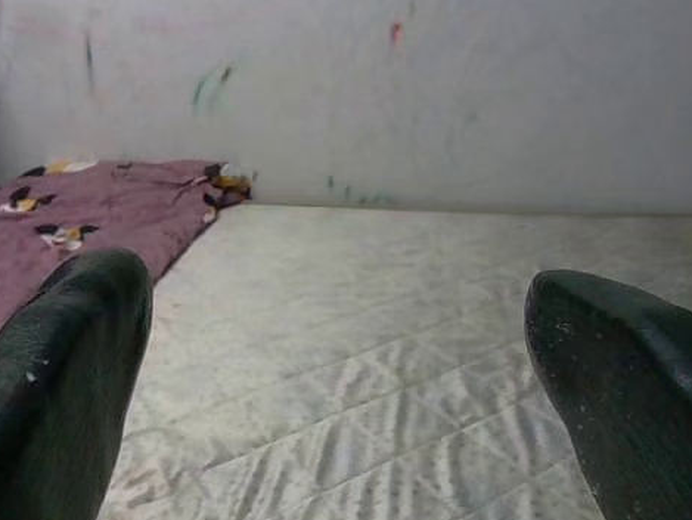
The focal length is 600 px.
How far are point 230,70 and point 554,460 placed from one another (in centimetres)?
104.5

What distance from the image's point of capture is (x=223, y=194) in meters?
1.372

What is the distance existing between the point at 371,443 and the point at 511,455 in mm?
151

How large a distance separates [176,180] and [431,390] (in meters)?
0.869

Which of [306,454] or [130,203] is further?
[130,203]

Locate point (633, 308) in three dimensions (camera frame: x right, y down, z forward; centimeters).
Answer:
(3.7, 0.6, 8.1)

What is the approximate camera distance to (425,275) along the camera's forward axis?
105.6 centimetres

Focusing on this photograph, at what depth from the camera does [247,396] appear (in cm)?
75.4

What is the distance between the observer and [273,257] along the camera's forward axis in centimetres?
113.9

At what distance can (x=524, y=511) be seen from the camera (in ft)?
1.956

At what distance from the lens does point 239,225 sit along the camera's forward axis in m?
1.297

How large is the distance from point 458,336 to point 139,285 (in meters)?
0.817

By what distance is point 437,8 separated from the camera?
1.206 m

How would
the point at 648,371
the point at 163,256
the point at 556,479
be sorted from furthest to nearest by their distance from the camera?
1. the point at 163,256
2. the point at 556,479
3. the point at 648,371

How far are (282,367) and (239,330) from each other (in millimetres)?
119

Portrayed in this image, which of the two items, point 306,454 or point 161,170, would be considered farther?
point 161,170

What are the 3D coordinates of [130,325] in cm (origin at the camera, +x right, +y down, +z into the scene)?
(-3.3, 1.0, 9.1)

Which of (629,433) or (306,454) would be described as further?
(306,454)

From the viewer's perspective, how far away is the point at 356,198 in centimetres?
139.0

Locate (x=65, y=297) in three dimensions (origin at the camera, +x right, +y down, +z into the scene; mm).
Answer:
(-37, 5, 76)

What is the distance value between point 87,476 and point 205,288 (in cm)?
96.7

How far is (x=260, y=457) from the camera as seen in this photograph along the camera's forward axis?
657 millimetres

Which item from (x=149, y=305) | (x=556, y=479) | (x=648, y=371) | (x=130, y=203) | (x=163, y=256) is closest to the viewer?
(x=648, y=371)
